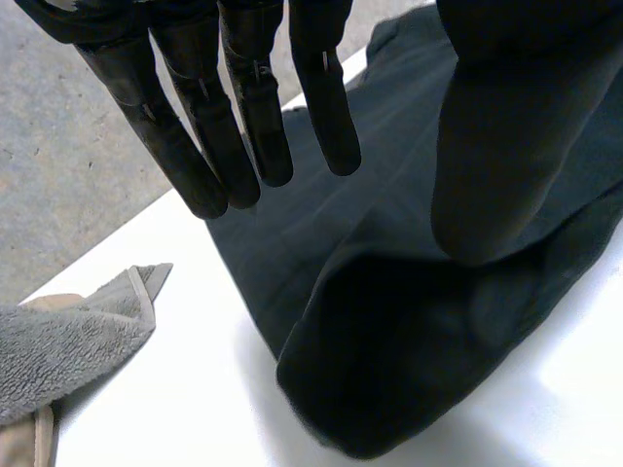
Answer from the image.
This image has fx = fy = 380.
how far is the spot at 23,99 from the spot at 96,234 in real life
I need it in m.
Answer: 0.205 m
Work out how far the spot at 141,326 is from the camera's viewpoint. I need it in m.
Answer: 0.274 m
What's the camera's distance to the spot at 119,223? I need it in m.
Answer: 0.599 m
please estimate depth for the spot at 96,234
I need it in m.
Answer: 0.587 m
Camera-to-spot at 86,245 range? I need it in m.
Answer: 0.582 m
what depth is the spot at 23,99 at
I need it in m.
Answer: 0.506 m
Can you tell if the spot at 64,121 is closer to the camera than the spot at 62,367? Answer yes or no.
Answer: no
